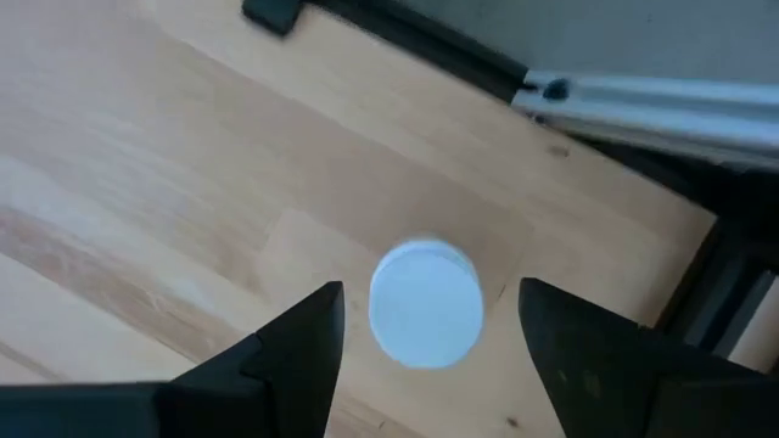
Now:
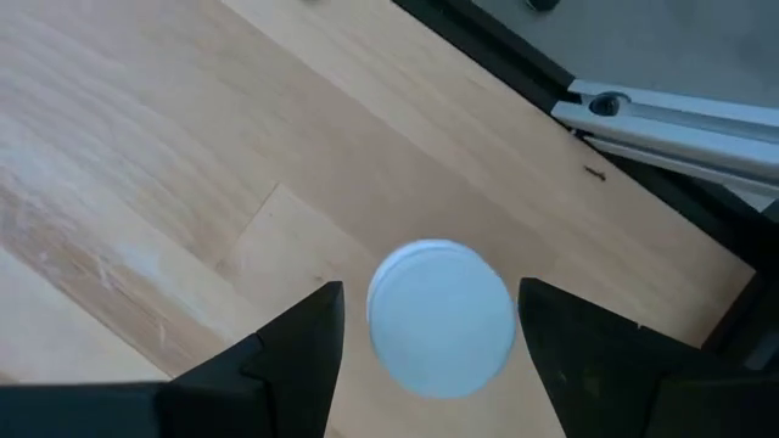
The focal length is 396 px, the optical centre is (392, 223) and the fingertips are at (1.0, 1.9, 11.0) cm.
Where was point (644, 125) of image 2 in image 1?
[591, 107]
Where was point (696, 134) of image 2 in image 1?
[635, 109]
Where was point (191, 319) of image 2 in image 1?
[232, 330]
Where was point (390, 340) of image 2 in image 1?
[384, 327]
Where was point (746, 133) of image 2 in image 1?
[674, 104]
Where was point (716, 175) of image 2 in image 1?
[660, 141]
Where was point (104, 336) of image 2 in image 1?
[166, 354]
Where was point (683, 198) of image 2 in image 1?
[642, 161]
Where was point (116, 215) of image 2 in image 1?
[155, 253]
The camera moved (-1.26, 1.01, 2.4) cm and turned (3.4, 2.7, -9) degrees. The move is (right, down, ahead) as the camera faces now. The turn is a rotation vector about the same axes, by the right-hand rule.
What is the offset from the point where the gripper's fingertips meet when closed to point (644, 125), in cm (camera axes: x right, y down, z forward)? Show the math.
Same point in image 1: (591, 107)
Lens distortion: small
With the camera's turn undone = (591, 107) rotated by (-3.4, -2.7, 9) degrees = (579, 164)
Parallax in x = 579 - 644 = -65 px
Pixels from centre = 579 - 392 = 187 px
Depth = (focal length * move right - pixels from centre * move ahead) / parallax = (396 * (-1.26) - 187 * 2.4) / (-65) = (-498.96 - 448.8) / (-65) = -947.76 / (-65) = 14.6 cm
Right of the camera = (x - centre x) * depth / focal length = (644 - 392) * 14.6 / 396 = 9.3 cm
Down from the camera = (y - centre y) * depth / focal length = (125 - 223) * 14.6 / 396 = -3.6 cm
Offset = (right, down, depth) - fingertips = (9.3, -3.6, 14.6) - (1.0, 1.9, 11.0) = (8.3, -5.5, 3.6) cm
Between the fingers? no
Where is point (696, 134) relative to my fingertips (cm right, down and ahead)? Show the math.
Same point in image 1: (635, 109)
Lens distortion: small
With the camera's turn undone = (635, 109) rotated by (-3.4, -2.7, 9) degrees = (620, 173)
Parallax in x = 620 - 696 = -76 px
Pixels from centre = 620 - 392 = 228 px
Depth = (focal length * move right - pixels from centre * move ahead) / parallax = (396 * (-1.26) - 228 * 2.4) / (-76) = (-498.96 - 547.2) / (-76) = -1046.16 / (-76) = 13.8 cm
Right of the camera ≈ 10.8 cm
Down from the camera ≈ -3.2 cm
Offset = (right, down, depth) - fingertips = (10.8, -3.2, 13.8) - (1.0, 1.9, 11.0) = (9.8, -5.1, 2.8) cm
Between the fingers? no
